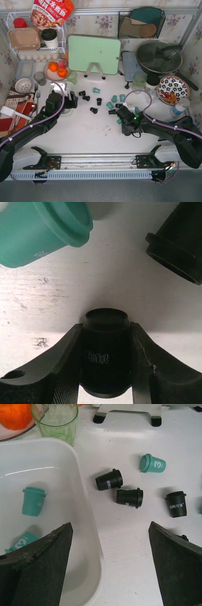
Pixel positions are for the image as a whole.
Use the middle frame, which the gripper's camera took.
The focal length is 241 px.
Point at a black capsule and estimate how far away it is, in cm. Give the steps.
Location: (105, 352)
Opposite edges: (105, 308), (105, 398)
Size in pixels = 398 - 308 = 90 px
Actual size ≈ 5.1 cm
Distance = focal length × actual size / size in pixels = 241 × 5.1 / 90 = 13.7 cm
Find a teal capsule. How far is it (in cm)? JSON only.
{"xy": [37, 216], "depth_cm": 9.2}
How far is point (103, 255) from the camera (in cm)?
13.1
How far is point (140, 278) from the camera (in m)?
0.14
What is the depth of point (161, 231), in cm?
10.5
